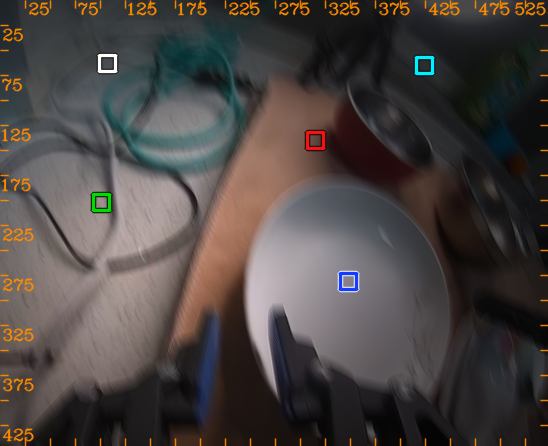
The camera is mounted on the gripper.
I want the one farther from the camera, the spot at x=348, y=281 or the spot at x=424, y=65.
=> the spot at x=424, y=65
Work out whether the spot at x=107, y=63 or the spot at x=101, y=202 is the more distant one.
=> the spot at x=107, y=63
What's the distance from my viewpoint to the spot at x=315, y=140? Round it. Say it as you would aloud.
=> twenty-five centimetres
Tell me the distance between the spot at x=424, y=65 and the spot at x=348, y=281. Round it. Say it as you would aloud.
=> fifty-four centimetres
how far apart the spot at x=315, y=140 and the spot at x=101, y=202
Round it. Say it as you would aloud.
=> twenty centimetres
